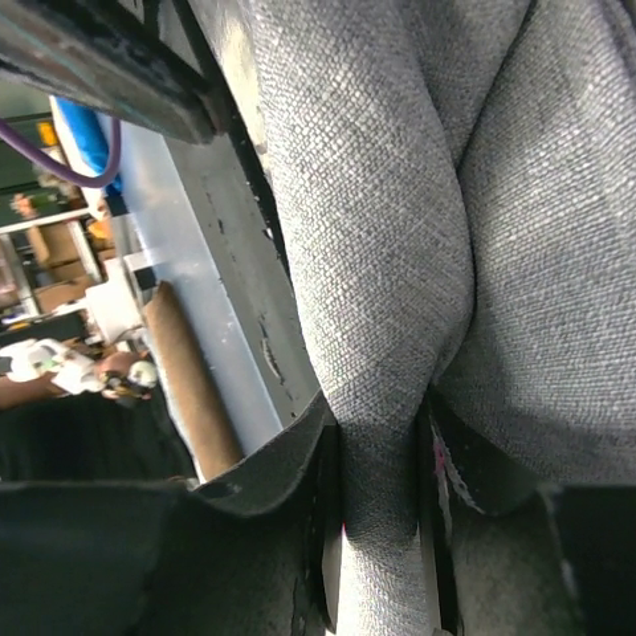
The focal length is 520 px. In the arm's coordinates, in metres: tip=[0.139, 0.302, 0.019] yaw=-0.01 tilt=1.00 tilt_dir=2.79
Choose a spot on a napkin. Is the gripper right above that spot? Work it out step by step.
Napkin: at (563, 265)
Where the gripper would land: (419, 374)
Gap right in the image ≈ 0.042 m
Gap up in the image ≈ 0.055 m
Image right, in the arm's axes = (cos(yaw), sin(yaw)) = (cos(-0.01), sin(-0.01)) = (1.000, -0.010)
Image up, in the arm's axes = (-sin(yaw), cos(yaw)) = (0.010, 1.000)
Move = gap right × image right + gap up × image up = 0.042 × (1.000, -0.010) + 0.055 × (0.010, 1.000) = (0.043, 0.055) m
New position = tip + move = (0.139, 0.302) + (0.043, 0.055) = (0.182, 0.357) m
Distance to move = √(0.043² + 0.055²) = 0.070 m
Lined up (within 0.02 m)? 0.070 ≥ 0.02, so no
